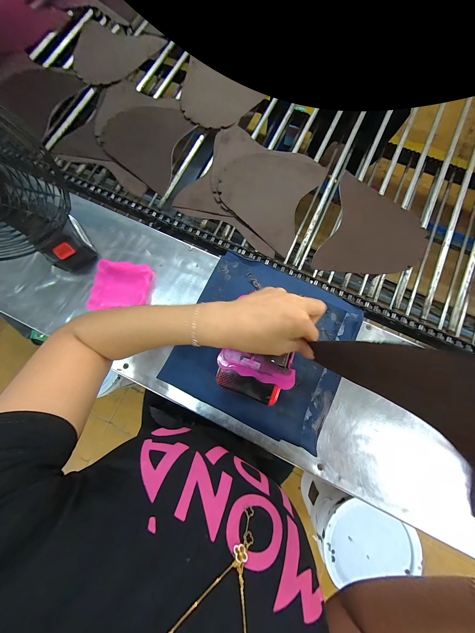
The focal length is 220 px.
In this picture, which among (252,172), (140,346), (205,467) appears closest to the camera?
(205,467)

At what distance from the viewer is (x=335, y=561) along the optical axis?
67.4 cm

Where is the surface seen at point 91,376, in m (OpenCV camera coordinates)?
(-0.172, 0.071, 0.259)

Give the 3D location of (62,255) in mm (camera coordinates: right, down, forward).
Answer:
(-334, -116, 416)

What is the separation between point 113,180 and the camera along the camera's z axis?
52.5cm

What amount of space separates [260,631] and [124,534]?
112 mm

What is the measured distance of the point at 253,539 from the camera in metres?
0.19

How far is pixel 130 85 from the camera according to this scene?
615mm

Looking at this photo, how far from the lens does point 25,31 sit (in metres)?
0.75

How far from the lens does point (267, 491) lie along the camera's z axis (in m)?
0.24

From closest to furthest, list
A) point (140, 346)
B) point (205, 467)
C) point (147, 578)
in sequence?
point (147, 578) → point (205, 467) → point (140, 346)

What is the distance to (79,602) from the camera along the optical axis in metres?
0.12

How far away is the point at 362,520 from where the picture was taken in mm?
695

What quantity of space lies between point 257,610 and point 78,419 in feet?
0.72

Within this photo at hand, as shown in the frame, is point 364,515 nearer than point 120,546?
No

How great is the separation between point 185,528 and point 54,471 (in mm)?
112

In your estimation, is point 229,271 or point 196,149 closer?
point 229,271

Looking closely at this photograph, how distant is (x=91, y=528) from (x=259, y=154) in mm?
682

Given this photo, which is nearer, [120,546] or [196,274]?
[120,546]

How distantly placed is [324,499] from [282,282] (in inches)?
32.94

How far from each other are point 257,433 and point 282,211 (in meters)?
0.47

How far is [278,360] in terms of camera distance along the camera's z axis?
11.56 inches

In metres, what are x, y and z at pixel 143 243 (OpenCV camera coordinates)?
(-0.205, -0.159, 0.475)
